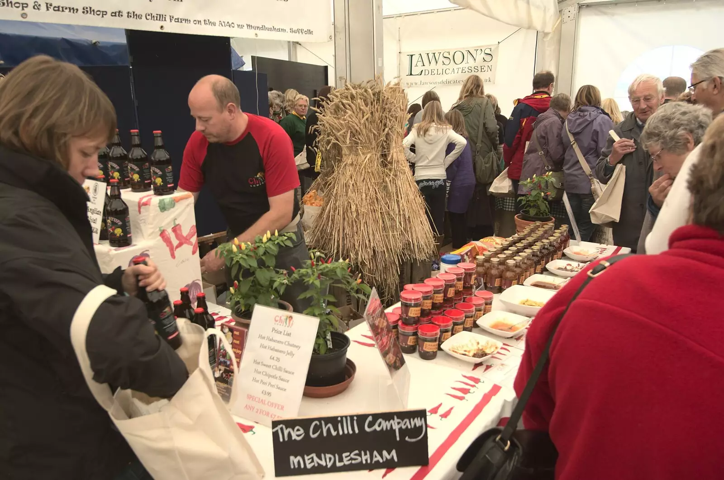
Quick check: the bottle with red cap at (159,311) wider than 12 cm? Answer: No.
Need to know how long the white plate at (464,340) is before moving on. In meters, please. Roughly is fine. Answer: 0.18 m.
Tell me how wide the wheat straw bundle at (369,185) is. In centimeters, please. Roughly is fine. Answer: 46 cm.
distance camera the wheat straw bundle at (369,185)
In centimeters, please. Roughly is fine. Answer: 292 cm.
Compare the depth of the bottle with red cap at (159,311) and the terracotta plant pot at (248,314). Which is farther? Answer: The terracotta plant pot.
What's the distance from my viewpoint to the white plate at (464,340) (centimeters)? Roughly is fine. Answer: 183 cm.
